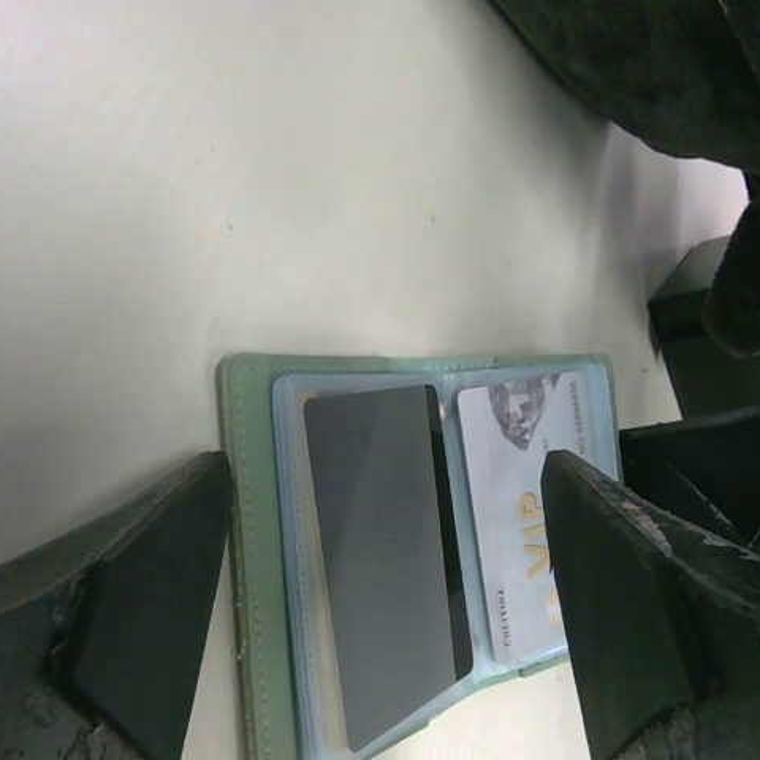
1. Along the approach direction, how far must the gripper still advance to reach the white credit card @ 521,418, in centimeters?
5.1
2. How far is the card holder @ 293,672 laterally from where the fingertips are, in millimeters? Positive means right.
-22
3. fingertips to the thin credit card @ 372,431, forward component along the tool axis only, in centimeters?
2.4
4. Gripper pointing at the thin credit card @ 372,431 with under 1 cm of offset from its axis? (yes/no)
No.
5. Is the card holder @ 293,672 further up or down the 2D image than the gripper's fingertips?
Down.
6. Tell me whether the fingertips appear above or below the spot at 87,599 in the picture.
Above.
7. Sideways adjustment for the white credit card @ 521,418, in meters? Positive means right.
+0.043
